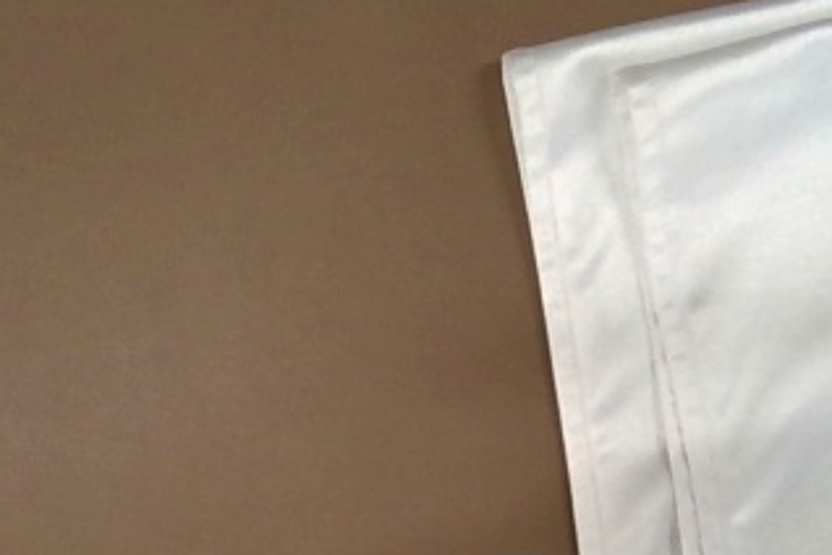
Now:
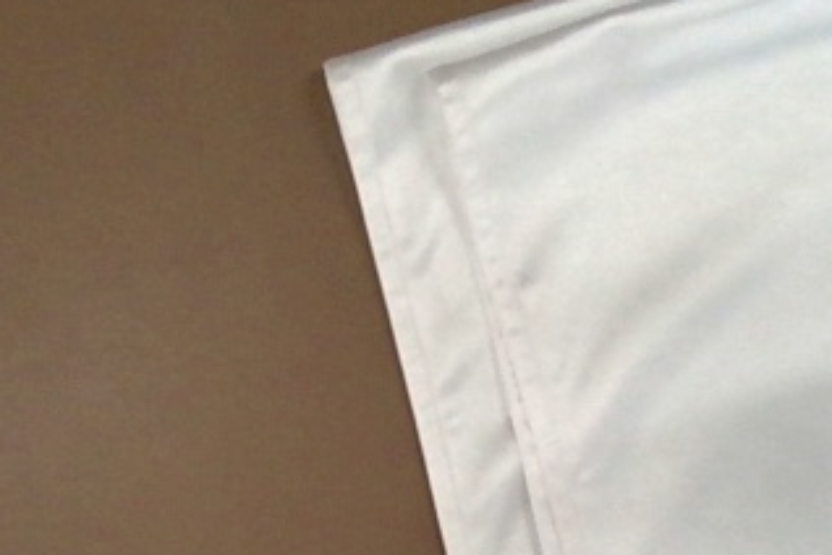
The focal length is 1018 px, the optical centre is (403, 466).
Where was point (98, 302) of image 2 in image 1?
[236, 290]
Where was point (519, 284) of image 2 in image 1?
[689, 306]
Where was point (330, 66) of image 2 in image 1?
[510, 59]
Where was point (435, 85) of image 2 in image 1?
[624, 86]
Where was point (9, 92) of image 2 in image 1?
[161, 59]
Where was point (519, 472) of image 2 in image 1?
[670, 507]
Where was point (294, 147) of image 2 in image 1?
[461, 142]
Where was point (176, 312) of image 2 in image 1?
[319, 308]
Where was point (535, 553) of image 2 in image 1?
out of view
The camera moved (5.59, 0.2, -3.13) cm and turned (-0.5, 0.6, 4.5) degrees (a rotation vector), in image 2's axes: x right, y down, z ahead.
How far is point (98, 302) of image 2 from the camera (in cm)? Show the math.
In image 1: (236, 290)
Lens distortion: small
Without the rotation = (236, 290) rotated by (0.5, -0.6, -4.5) degrees = (211, 295)
Parallax in x = 211 - 98 = 113 px
Pixels from centre = 211 - 403 = -192 px
Depth = (focal length * move right - pixels from centre * move ahead) / parallax = (1018 * 5.59 - (-192) * (-3.13)) / 113 = (5690.62 - 600.96) / 113 = 5089.66 / 113 = 45.0 cm
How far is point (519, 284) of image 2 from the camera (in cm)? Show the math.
In image 1: (689, 306)
Lens distortion: small
Without the rotation = (689, 306) rotated by (0.5, -0.6, -4.5) degrees = (664, 276)
Parallax in x = 664 - 519 = 145 px
Pixels from centre = 664 - 403 = 261 px
Depth = (focal length * move right - pixels from centre * move ahead) / parallax = (1018 * 5.59 - 261 * (-3.13)) / 145 = (5690.62 - (-816.93)) / 145 = 6507.55 / 145 = 44.9 cm
